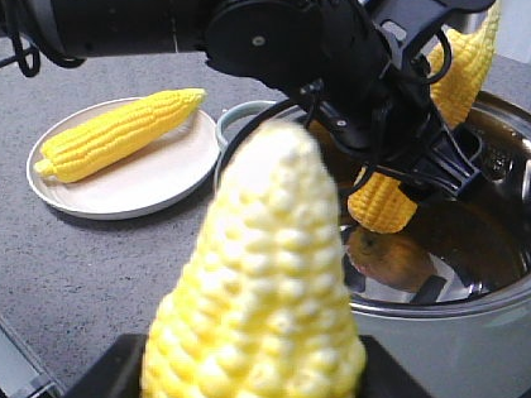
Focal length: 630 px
<question>Right or left: which direction should I push the white plate located at (154, 177) to widen its gap from the photo's centre line?</question>
<answer>left</answer>
<question>One statement says the corn is right of the image centre; another says it is left. Which should be rejected, the first or the second?</question>
<answer>the first</answer>
<question>To put the corn dead centre, is aiming the camera a bit more to the right the correct fix?</question>
<answer>no</answer>
